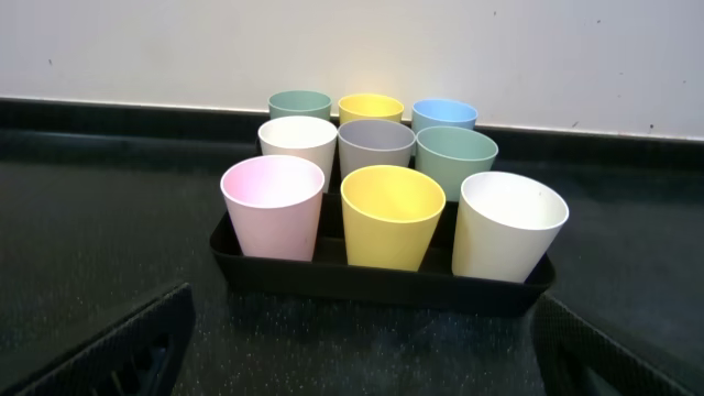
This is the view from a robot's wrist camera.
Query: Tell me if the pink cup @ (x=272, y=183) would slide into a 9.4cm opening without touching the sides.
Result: Yes
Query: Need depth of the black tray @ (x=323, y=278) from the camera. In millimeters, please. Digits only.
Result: 271
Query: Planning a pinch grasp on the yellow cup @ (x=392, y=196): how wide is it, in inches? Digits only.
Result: 2.7
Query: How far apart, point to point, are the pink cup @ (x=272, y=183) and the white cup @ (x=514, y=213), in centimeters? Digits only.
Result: 20.1
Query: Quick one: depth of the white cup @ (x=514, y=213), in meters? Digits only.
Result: 0.289
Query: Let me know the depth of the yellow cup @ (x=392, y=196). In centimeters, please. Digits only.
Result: 30.4
